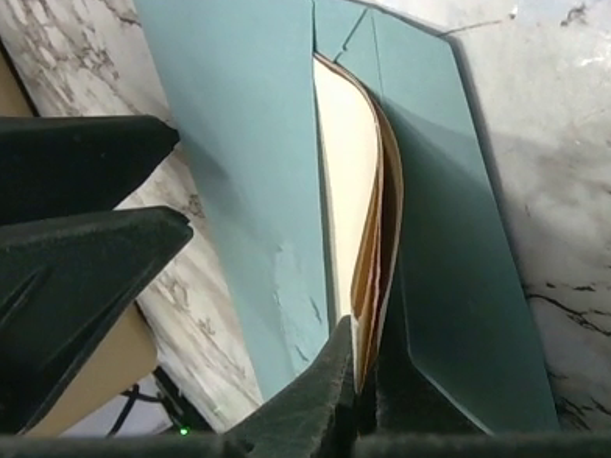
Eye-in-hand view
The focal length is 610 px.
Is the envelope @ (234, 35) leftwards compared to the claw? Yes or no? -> yes
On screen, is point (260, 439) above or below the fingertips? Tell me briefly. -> Point (260, 439) appears below the fingertips in the photo.
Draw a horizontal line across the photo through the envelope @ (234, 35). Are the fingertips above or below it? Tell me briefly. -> In the photo, the fingertips are below the envelope @ (234, 35).
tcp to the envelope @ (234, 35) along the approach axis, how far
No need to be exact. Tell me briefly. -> The envelope @ (234, 35) lies ahead of the gripper tips, along the gripper axis, by 4 centimetres.
